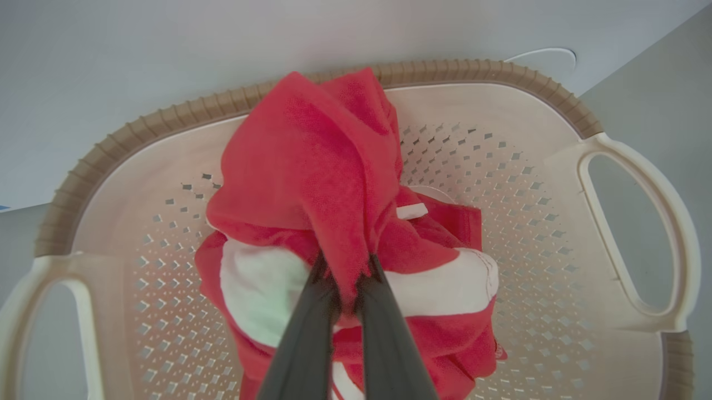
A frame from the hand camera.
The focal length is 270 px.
Query: I'd like to know which is nearer the camera: the spot at pixel 221,385 or the spot at pixel 91,345.
Result: the spot at pixel 91,345
Query: The spot at pixel 114,197 or the spot at pixel 544,202, which one's closer?
Result: the spot at pixel 114,197
Query: Is the spot at pixel 104,225 farther from the camera than the spot at pixel 408,152, or is it the other way around?
Result: the spot at pixel 408,152
Query: Could you tell me how far apart the spot at pixel 114,197 and the spot at pixel 498,245 really are (m)?
Result: 0.283 meters
Query: Depth to the spot at pixel 498,245, please. In m, please.
Result: 0.246 meters
